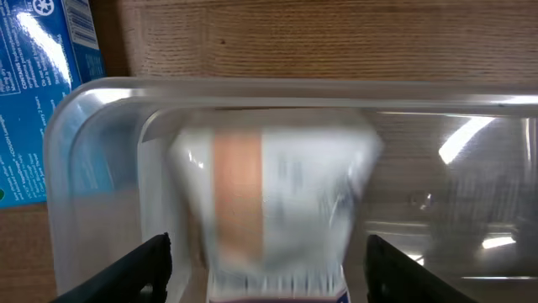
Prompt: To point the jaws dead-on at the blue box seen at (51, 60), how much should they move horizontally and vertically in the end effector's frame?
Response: Left: 0.101 meters, up: 0.055 meters

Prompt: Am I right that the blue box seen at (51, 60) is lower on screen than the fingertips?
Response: No

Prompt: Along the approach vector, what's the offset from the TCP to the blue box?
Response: 0.061 meters

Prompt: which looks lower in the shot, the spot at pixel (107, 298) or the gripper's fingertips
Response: The spot at pixel (107, 298)

